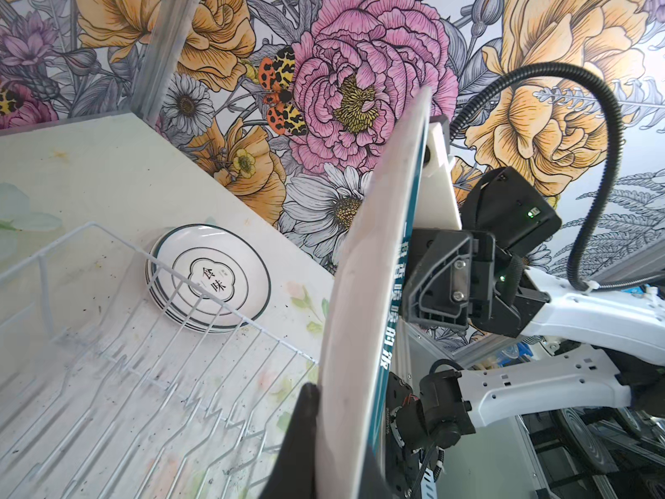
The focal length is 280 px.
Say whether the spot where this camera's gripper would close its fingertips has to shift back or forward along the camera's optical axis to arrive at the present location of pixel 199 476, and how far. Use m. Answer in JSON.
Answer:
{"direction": "forward", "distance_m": 0.209}

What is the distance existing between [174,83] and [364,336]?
28.71 inches

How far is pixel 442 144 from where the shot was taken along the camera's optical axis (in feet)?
0.626

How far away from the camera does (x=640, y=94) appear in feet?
1.585

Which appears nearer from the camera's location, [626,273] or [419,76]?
[419,76]

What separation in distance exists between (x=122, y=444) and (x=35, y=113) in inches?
19.22

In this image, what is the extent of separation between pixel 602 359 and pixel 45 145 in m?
0.841

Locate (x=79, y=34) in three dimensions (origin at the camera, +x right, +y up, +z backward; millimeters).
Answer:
(-384, 305, -405)

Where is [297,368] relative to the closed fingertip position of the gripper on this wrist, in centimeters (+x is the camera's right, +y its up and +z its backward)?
(-5.5, -13.4, -36.8)

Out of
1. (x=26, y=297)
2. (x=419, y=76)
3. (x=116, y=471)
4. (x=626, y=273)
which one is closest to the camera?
(x=116, y=471)

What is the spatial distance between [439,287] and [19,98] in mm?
611

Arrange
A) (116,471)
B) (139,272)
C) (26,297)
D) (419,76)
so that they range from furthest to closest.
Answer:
1. (419,76)
2. (139,272)
3. (26,297)
4. (116,471)

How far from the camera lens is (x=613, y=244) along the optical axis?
0.616 meters

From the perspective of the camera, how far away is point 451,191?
0.202 meters

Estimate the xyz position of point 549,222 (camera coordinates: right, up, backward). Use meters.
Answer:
(0.190, 0.022, -0.249)

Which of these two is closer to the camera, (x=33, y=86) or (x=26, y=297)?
(x=26, y=297)

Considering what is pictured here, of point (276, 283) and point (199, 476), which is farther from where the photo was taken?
point (276, 283)

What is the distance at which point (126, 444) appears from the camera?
28.1 centimetres

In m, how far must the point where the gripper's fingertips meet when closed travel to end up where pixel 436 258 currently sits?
0.117

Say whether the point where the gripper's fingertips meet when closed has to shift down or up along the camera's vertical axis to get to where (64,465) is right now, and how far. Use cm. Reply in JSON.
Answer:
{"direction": "down", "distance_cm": 13.1}

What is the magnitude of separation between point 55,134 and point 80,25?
15.8 cm

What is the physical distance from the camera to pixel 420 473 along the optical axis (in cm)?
48.9

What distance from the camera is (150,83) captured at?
579mm

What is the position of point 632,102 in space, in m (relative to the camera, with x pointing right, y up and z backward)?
(0.520, 0.237, -0.491)

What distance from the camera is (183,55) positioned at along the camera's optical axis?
1.848 ft

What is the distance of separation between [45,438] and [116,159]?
1.298ft

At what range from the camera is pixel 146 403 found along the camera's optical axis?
30.9cm
